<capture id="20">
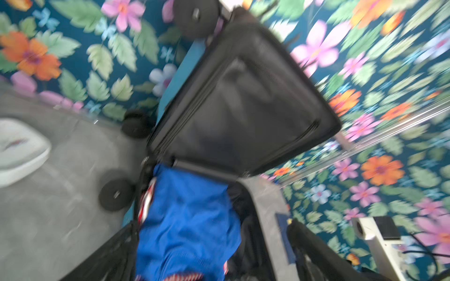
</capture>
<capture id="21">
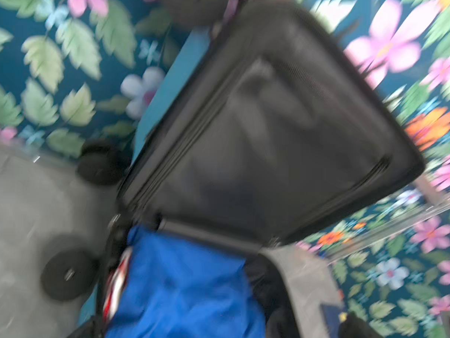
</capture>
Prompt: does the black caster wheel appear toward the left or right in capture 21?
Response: left

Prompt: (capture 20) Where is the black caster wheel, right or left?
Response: left

